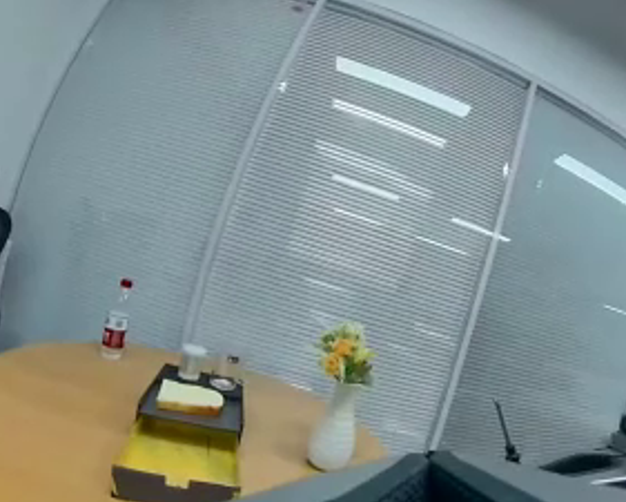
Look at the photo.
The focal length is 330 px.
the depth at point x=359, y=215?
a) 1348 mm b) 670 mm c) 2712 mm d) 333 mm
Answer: a
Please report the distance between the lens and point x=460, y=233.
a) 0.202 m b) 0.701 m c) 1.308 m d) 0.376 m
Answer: c
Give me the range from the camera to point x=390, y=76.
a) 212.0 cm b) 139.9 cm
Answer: b
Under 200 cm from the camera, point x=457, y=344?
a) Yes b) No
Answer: a
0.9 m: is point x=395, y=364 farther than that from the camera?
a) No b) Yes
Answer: b
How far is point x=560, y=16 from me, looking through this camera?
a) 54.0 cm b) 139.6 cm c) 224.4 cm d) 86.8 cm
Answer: b
